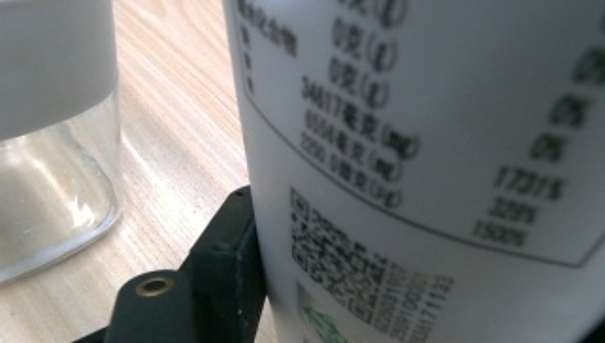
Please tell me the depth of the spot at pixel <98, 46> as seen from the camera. 109 millimetres
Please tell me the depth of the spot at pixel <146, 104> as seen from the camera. 217 millimetres
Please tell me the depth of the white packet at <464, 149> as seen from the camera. 39 millimetres
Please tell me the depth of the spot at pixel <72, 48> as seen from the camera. 101 millimetres
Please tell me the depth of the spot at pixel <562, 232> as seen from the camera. 41 millimetres
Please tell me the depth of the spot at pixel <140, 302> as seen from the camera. 66 millimetres
